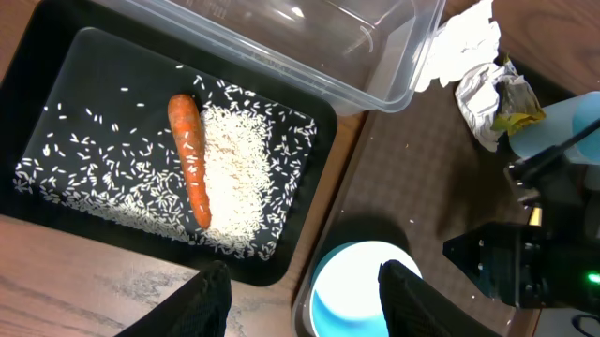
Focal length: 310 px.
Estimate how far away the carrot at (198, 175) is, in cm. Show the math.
Actual size ≈ 12.3 cm
Edges: (178, 95), (210, 222)
Size in the image = sqrt((210 - 178)^2 + (222 - 95)^2) = 131 px
Distance from the camera = focal length * actual size / size in the image = 310 * 12.3 / 131 = 29.1 cm
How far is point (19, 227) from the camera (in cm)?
27.3
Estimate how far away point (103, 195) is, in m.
0.284
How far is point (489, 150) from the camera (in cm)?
36.4
